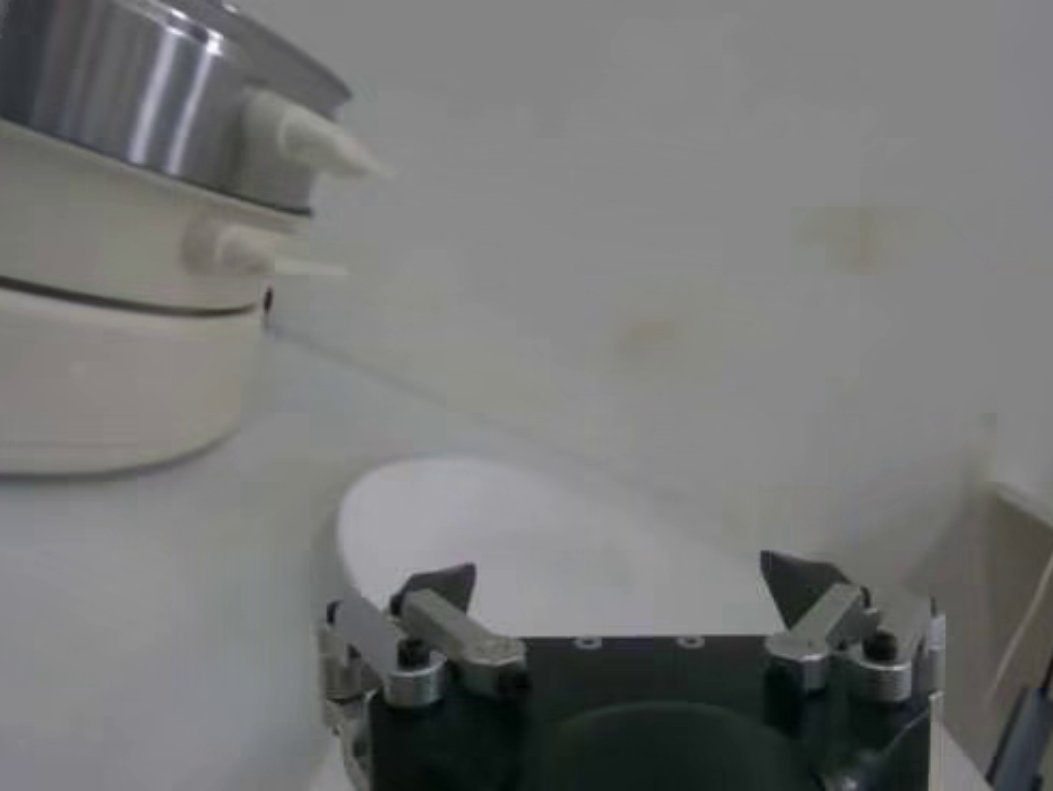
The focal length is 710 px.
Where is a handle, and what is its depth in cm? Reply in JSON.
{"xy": [291, 132], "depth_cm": 31.4}
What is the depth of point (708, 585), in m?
0.533
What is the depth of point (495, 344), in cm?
71.0
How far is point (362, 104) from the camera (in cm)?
67.7
